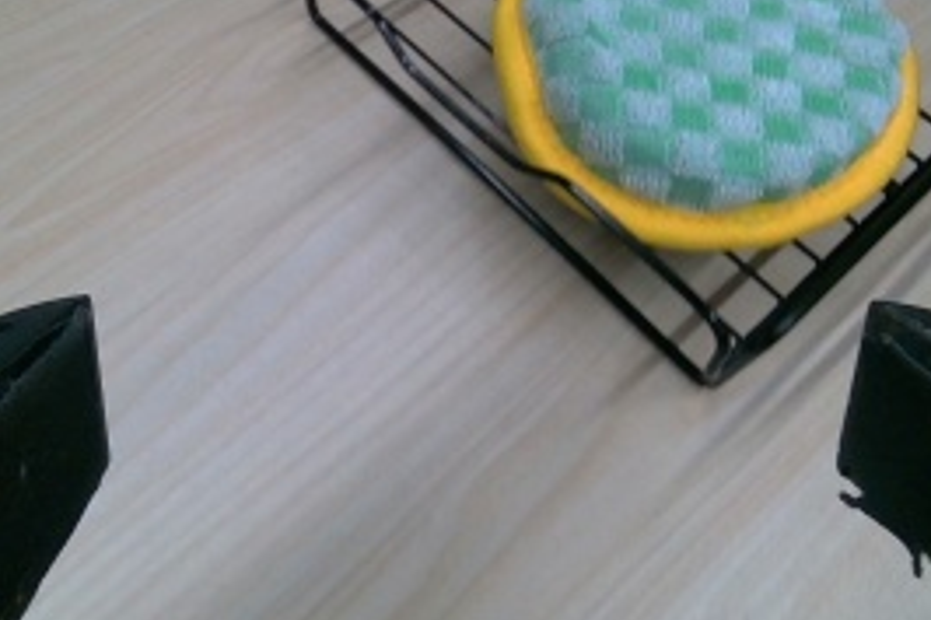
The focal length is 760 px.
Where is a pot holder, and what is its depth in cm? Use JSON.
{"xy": [712, 57], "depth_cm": 20.5}
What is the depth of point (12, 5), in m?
0.298
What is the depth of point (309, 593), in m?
0.202
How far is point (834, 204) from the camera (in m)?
0.201
